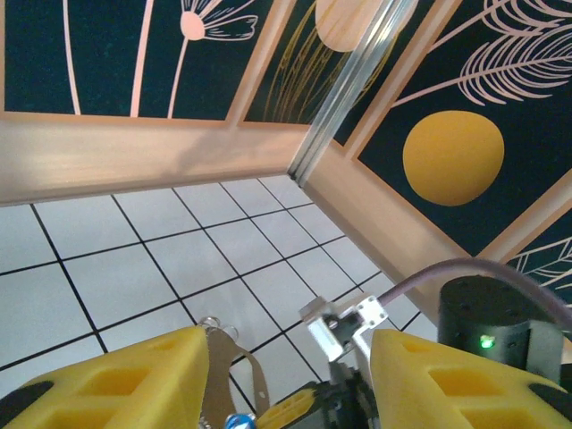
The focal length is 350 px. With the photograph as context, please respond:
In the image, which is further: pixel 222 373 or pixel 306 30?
pixel 306 30

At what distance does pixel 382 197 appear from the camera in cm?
75.7

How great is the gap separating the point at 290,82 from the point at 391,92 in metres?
0.212

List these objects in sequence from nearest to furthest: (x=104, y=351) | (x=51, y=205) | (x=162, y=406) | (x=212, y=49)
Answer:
(x=162, y=406)
(x=104, y=351)
(x=51, y=205)
(x=212, y=49)

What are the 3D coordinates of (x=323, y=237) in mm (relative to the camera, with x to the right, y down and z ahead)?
(77, 40, 686)

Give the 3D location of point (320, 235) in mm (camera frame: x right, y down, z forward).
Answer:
(70, 37, 682)

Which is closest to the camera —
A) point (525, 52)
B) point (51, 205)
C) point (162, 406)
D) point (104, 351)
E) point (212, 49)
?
point (162, 406)

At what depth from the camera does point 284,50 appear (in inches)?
22.88

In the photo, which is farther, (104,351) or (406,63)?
(406,63)

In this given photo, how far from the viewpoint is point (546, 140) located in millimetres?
559

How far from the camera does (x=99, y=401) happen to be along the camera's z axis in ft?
0.194

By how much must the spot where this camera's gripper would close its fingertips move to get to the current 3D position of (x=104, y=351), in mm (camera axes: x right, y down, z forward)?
(-181, 101, 256)

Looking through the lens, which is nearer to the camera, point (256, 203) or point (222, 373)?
point (222, 373)

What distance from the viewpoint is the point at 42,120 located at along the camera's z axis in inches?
15.93

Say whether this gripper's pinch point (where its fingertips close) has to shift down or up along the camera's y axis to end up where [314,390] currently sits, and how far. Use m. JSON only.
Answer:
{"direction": "down", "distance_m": 0.101}

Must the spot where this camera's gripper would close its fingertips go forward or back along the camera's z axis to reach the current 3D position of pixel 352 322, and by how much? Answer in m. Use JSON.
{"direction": "forward", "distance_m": 0.155}

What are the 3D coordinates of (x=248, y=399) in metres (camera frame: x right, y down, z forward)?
(-0.038, 0.197, 0.380)

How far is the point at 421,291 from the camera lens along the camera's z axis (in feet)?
2.392

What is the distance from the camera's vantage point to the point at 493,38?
1.901ft

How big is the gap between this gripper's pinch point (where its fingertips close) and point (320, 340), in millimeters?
175

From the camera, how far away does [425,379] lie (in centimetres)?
6.5

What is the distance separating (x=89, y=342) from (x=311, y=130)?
0.610m

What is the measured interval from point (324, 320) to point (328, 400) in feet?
0.185

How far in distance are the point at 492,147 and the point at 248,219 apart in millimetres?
442

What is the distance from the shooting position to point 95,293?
1.280ft

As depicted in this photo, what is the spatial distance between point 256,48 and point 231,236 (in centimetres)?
29.2

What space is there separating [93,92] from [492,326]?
0.465 m
